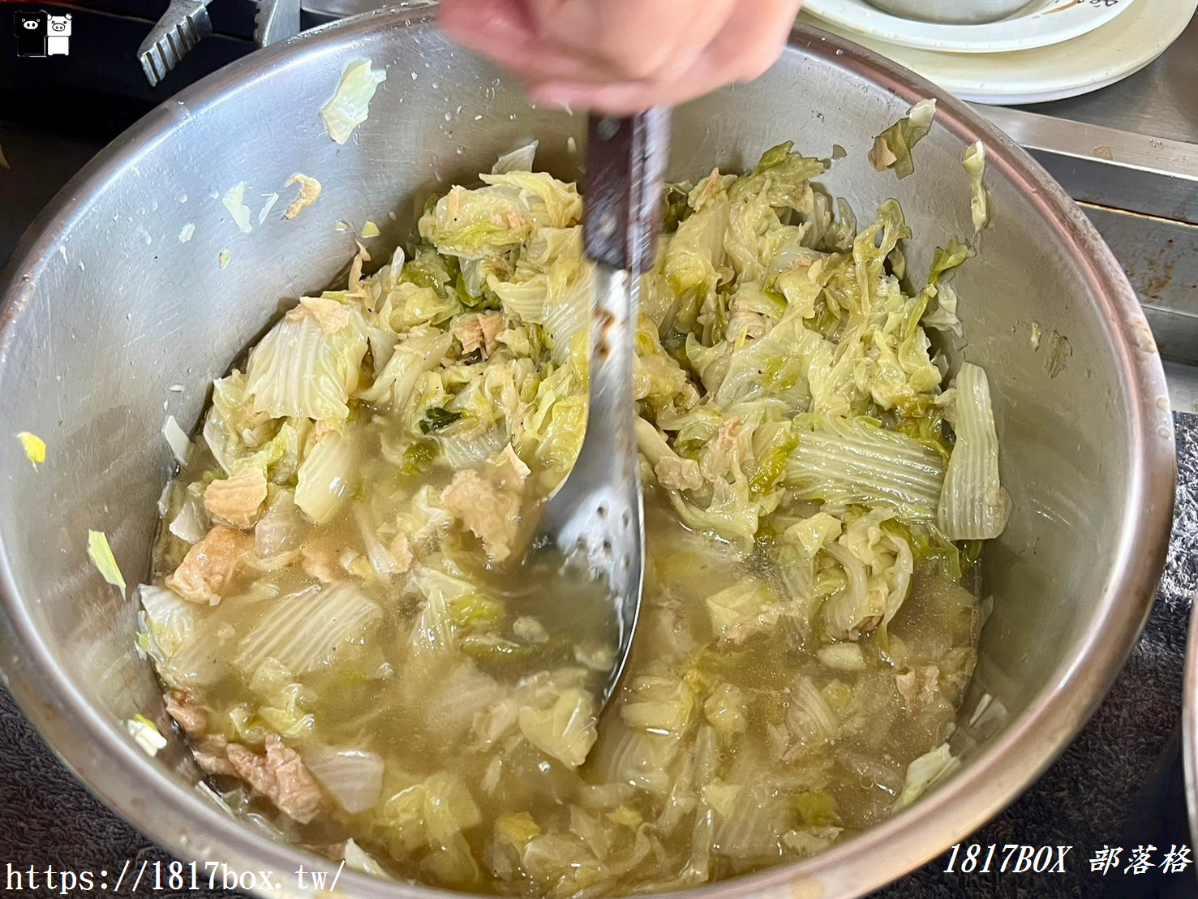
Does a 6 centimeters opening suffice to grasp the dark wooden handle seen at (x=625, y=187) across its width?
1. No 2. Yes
2. Yes

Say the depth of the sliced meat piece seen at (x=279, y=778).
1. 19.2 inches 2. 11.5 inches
1. 19.2 inches

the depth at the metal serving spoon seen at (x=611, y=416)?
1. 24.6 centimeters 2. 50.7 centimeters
2. 50.7 centimeters

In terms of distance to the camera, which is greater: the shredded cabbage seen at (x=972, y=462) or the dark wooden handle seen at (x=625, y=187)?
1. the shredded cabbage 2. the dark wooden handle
1. the shredded cabbage

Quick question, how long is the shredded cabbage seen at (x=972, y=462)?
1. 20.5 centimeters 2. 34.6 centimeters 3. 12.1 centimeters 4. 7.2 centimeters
4. 7.2 centimeters

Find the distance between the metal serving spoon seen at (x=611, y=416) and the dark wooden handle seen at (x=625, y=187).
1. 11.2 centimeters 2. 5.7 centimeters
1. 11.2 centimeters

